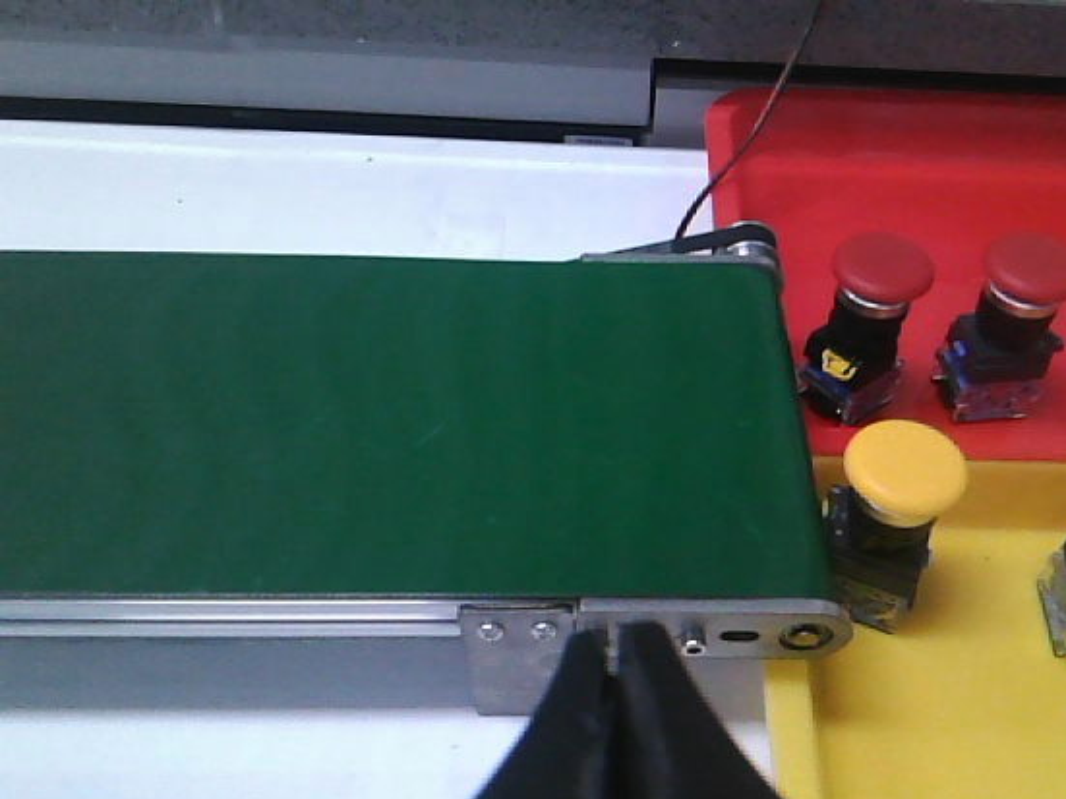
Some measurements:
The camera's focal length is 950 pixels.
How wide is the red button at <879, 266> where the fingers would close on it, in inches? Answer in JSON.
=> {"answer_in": 1.5}
